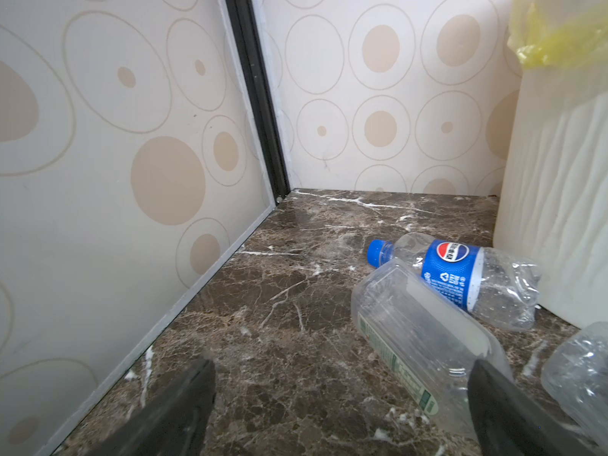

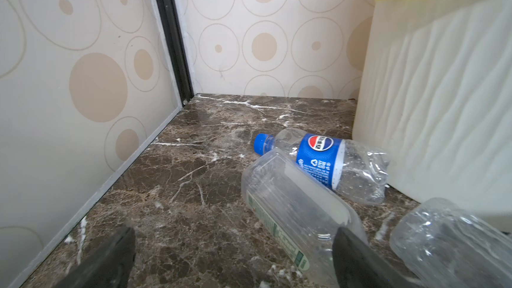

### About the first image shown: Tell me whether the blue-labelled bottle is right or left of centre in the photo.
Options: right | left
right

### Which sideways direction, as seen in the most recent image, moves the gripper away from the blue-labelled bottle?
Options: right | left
left

